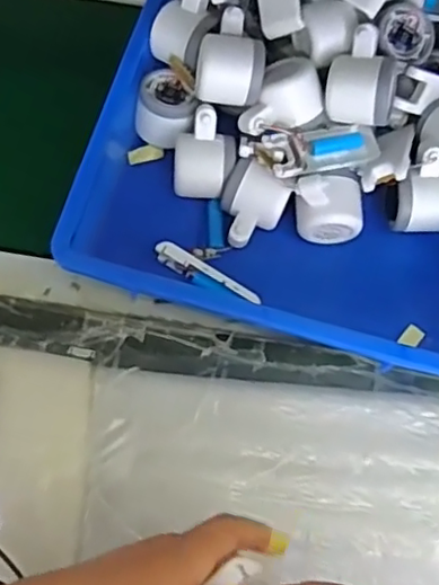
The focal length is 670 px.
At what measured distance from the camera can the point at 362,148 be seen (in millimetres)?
596

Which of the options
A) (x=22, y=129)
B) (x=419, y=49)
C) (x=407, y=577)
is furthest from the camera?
(x=22, y=129)

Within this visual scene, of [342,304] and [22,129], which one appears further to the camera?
[22,129]

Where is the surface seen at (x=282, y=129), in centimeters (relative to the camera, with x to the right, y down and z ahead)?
(5.6, -14.6, 59.1)

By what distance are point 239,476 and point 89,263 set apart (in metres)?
0.213

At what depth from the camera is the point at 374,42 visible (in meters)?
0.561

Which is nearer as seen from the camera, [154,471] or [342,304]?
[154,471]

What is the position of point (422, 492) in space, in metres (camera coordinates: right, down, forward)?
(0.163, 0.160, 0.552)

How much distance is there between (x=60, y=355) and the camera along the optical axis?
0.576 meters

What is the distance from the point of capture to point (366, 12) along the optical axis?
571mm

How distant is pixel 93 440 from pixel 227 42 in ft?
1.165

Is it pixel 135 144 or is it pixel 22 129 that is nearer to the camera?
pixel 135 144

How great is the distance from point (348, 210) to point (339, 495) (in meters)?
0.241

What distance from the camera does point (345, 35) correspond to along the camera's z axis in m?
0.572

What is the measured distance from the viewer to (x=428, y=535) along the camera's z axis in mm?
545

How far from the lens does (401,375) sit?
24.06 inches

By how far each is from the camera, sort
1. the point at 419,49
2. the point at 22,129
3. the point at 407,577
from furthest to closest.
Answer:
the point at 22,129 > the point at 419,49 > the point at 407,577

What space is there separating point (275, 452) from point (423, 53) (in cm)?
37.6

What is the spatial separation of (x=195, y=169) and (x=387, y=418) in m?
0.270

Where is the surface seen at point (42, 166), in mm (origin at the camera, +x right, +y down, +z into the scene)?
(-214, -153, 796)

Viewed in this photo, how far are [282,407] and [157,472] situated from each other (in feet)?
0.383

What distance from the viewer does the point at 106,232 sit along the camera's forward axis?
0.613m

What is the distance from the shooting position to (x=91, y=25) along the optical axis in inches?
30.22
